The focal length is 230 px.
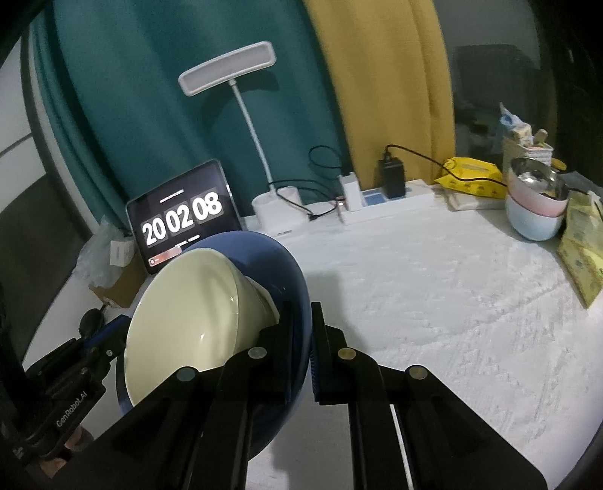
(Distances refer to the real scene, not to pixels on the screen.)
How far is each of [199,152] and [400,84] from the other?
1.389ft

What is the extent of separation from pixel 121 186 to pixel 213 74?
15.87 inches

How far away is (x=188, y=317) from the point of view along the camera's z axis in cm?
16.2

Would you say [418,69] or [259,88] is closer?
[418,69]

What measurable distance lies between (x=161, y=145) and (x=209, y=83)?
22.0cm

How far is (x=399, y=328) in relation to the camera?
0.233 metres

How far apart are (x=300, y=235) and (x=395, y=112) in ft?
0.926

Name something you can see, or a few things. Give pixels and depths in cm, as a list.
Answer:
- cream bowl (181, 324): 16.0 cm

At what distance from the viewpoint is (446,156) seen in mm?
369

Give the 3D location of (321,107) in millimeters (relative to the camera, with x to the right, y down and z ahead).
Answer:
(44, -266, 385)

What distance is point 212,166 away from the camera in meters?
0.431

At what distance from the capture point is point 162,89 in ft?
1.123

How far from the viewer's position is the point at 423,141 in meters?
0.359

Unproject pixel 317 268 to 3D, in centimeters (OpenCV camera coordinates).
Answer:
(2.9, 3.3, 35.1)

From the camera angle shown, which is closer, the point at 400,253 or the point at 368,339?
the point at 368,339

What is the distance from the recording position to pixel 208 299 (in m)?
0.159

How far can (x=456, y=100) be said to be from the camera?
18.10 inches

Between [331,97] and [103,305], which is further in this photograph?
[103,305]
